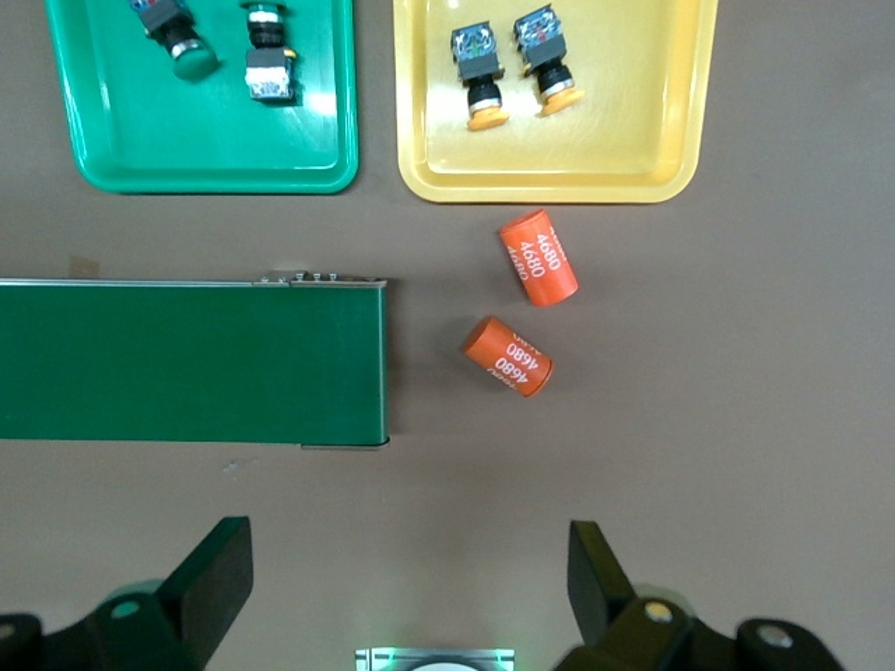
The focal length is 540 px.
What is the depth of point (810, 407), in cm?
57.3
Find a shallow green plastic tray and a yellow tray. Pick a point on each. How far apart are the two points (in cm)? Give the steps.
Shallow green plastic tray: at (150, 132), depth ≈ 49.3 cm
Yellow tray: at (625, 146), depth ≈ 49.6 cm
Offset across the image ≈ 43.8 cm
Depth offset = 49.6 - 49.3 = 0.3 cm
Distance = sqrt(offset across the image^2 + depth offset^2) = sqrt(43.8^2 + 0.3^2) = 43.8 cm
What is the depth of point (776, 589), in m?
0.641
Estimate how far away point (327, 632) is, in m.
0.661
